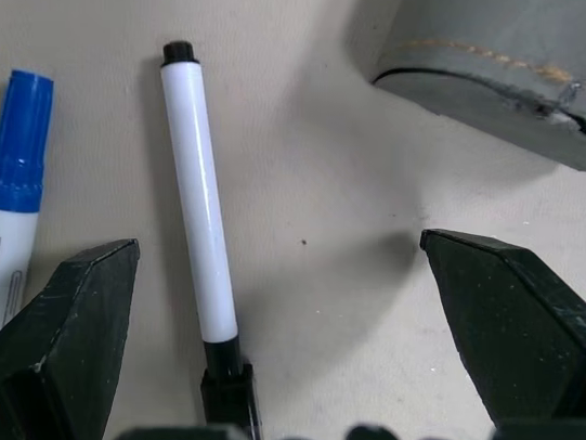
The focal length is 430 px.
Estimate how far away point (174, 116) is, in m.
0.102
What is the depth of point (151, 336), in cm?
11.3
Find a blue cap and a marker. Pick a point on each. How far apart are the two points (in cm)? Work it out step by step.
Blue cap: at (12, 181), depth ≈ 10.1 cm
Marker: at (4, 224), depth ≈ 10.2 cm
Gap in the image plane ≈ 1.1 cm
Depth gap = 10.2 − 10.1 = 0.1 cm
Straight-line distance = √(gap in the image plane² + depth gap²) = √(1.1² + 0.1²) = 1.1 cm
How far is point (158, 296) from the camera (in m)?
0.113
